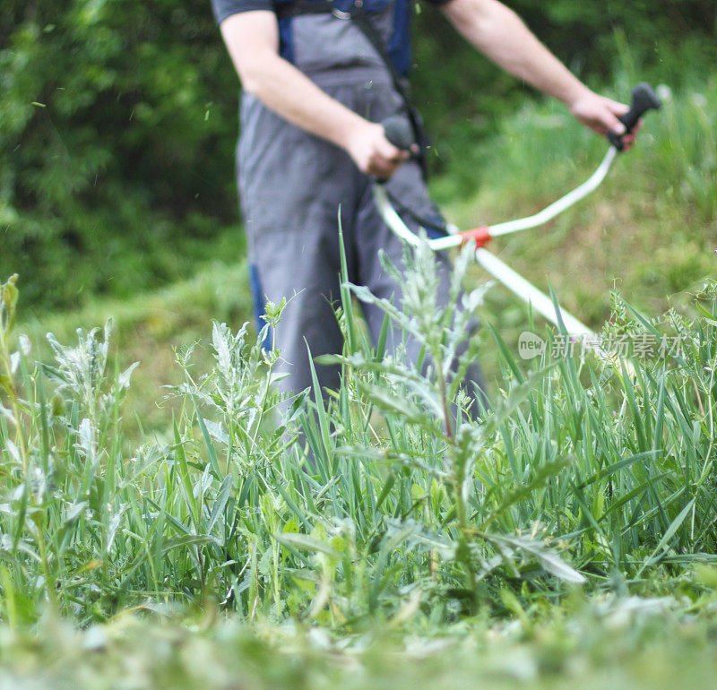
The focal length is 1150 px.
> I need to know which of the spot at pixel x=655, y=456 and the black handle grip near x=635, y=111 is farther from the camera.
black handle grip near x=635, y=111
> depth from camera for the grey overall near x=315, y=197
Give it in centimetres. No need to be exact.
248
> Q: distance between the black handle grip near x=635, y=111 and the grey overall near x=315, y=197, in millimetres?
695
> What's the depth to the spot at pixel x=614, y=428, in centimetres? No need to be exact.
158
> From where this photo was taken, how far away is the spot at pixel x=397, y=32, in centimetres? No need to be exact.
258
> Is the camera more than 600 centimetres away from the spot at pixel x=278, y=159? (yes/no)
no
